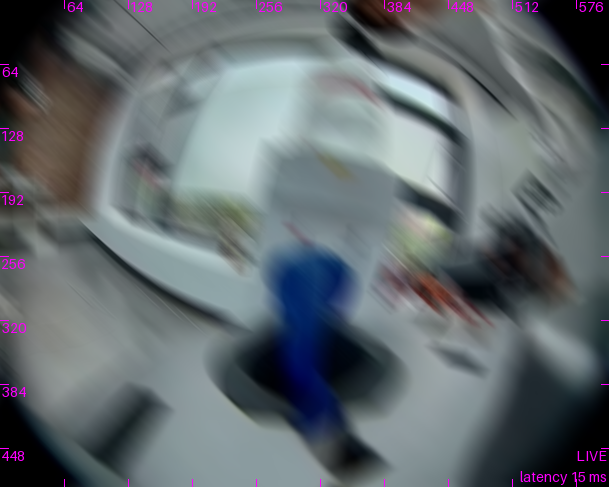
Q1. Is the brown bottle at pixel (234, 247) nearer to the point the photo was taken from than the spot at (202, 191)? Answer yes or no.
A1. Yes.

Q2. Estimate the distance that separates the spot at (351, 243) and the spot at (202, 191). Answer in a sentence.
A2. A straight line from the spot at (351, 243) to the spot at (202, 191) would be 122.9 centimeters long.

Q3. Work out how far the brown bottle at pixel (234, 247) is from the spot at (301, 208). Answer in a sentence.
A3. Going straight from the brown bottle at pixel (234, 247) to the spot at (301, 208) covers 56.9 centimeters.

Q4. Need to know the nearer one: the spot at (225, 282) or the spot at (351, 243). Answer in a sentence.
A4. Out of the spot at (225, 282) and the spot at (351, 243), closest to the camera is the spot at (351, 243).

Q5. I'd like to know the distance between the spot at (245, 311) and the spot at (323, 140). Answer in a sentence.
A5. Between the spot at (245, 311) and the spot at (323, 140), the distance is 45.0 centimeters.

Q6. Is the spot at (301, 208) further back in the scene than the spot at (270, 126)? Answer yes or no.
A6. No.

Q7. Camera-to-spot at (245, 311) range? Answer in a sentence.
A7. Relative to the camera, the spot at (245, 311) sits at a depth of 30.9 centimeters.

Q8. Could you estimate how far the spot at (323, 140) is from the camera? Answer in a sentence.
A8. In this image, the depth of the spot at (323, 140) is roughly 30.2 centimeters.

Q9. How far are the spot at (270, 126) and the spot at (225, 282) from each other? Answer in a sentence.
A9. A straight line from the spot at (270, 126) to the spot at (225, 282) would be 109.4 centimeters long.

